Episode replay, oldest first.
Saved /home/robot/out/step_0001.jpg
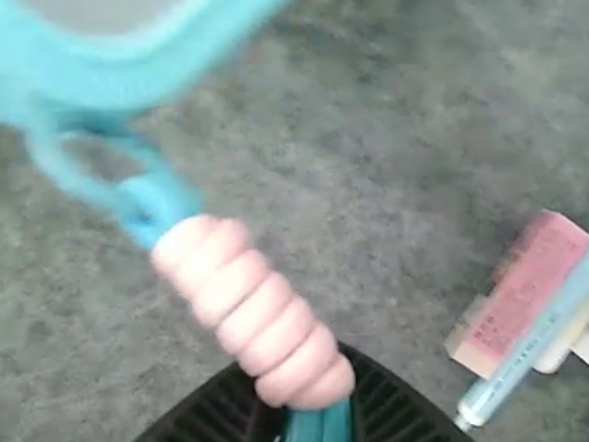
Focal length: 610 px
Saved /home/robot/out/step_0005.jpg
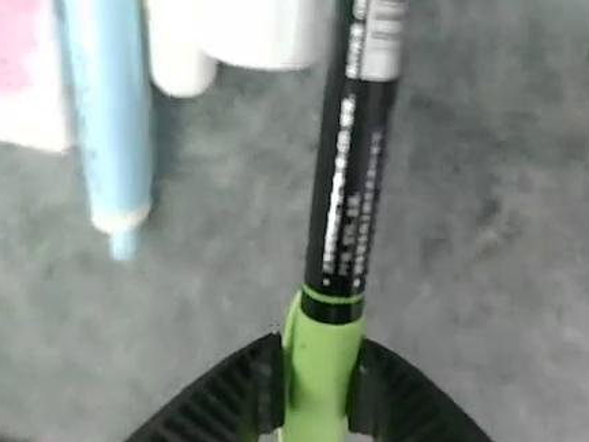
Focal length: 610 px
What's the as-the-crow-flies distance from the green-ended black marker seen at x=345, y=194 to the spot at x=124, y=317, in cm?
7.9 centimetres
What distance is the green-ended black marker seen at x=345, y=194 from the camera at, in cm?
9.8 centimetres
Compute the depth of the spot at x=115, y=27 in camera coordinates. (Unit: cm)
10.2 centimetres
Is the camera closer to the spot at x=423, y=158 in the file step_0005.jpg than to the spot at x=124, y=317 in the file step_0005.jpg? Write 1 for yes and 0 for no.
1
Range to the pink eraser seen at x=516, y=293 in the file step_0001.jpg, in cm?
19.5 centimetres
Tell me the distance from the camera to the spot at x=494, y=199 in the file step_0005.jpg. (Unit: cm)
11.7 centimetres
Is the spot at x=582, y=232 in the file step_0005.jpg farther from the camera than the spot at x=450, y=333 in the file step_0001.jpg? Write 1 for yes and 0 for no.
0
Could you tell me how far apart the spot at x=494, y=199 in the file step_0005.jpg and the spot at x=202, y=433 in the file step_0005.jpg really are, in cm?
6.8 centimetres
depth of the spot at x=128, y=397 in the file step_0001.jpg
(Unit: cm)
21.9 centimetres
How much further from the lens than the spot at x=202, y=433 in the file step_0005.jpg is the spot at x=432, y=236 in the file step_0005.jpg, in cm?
2.4 centimetres
